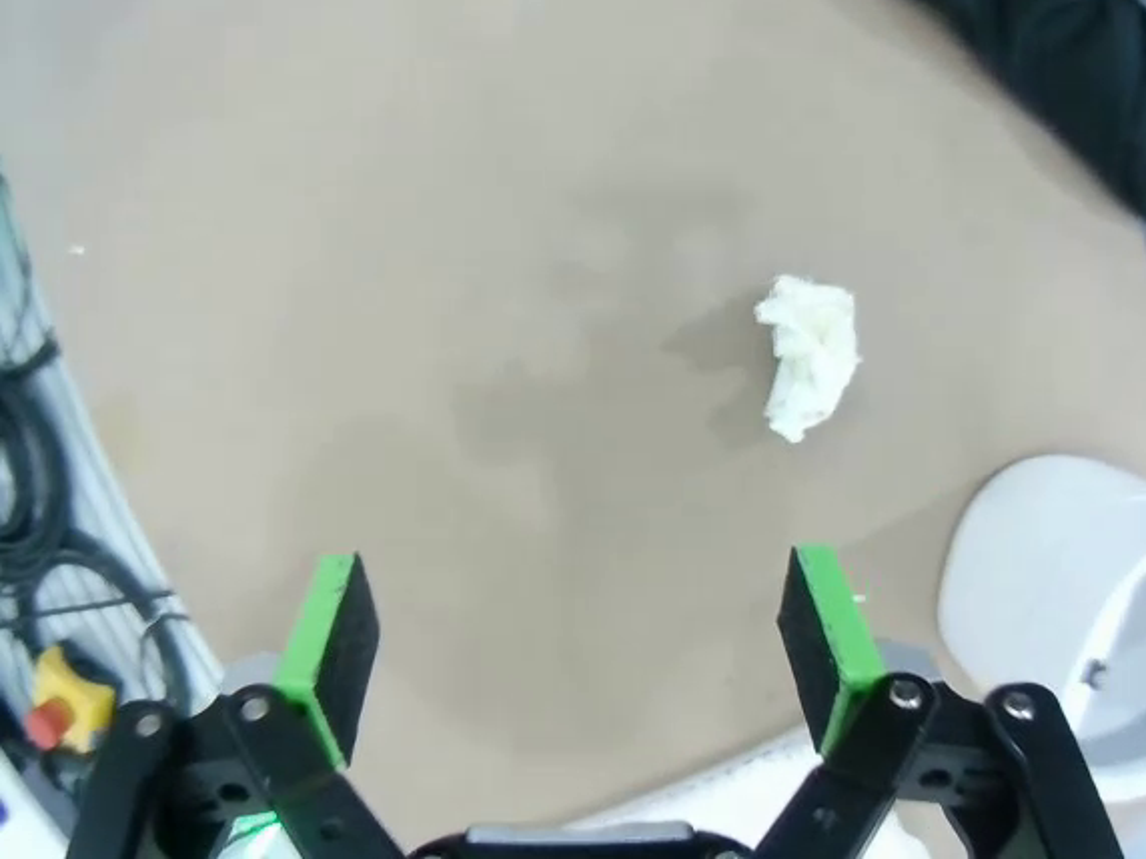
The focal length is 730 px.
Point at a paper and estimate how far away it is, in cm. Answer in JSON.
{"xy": [812, 317], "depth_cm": 33.2}
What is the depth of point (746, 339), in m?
0.344
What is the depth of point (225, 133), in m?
0.323
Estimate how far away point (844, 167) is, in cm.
33.1
